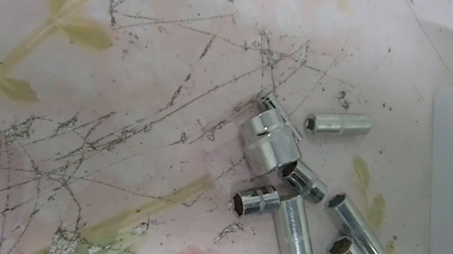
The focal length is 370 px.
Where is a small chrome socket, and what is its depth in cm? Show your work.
Pixel: (257, 201)
Opposite edges: (233, 205), (279, 196)
Size in pixels = √((279 - 233)² + (205 - 196)²) = 47 px
Real size ≈ 2.9 cm
Distance = focal length × real size / size in pixels = 370 × 2.9 / 47 = 22.8 cm
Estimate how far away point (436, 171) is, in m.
0.287
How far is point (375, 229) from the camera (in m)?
0.273
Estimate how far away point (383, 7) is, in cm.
29.4
